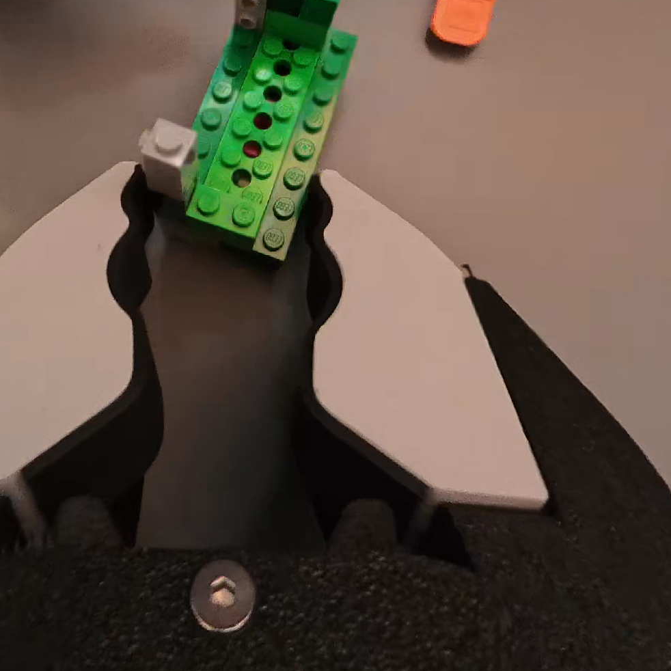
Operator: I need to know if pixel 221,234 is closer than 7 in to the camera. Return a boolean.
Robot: True
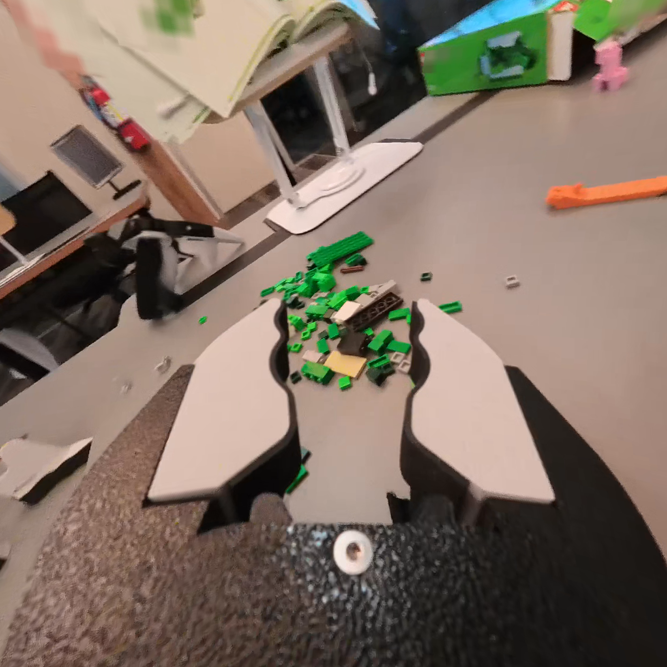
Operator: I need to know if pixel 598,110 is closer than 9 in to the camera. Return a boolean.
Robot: False
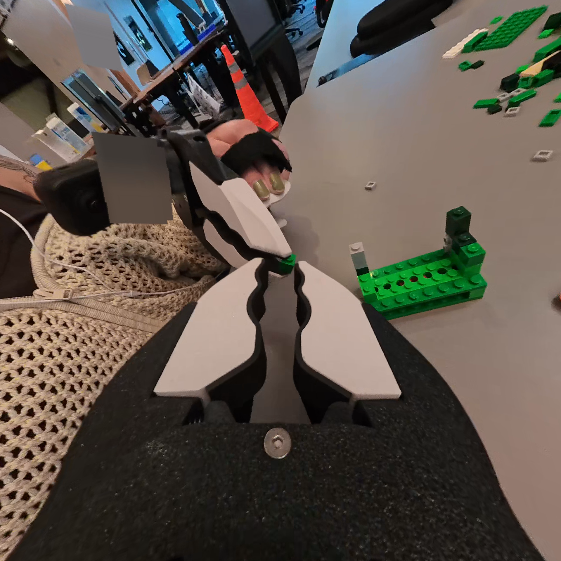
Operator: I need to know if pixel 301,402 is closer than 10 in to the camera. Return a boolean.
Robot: True
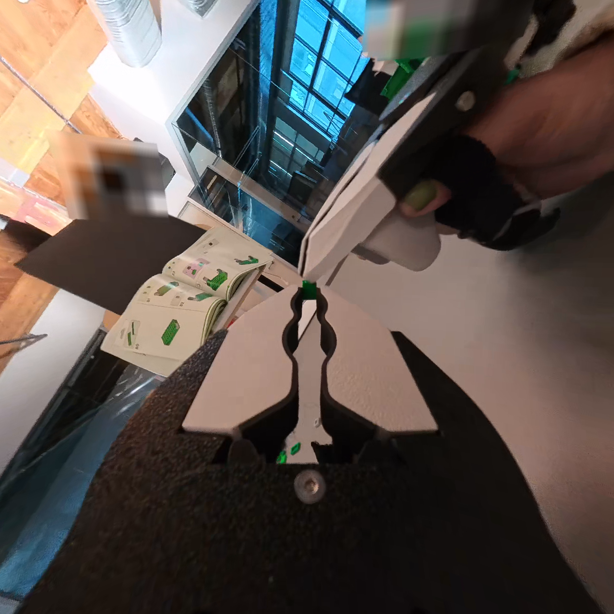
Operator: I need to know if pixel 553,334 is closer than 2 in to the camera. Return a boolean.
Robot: False
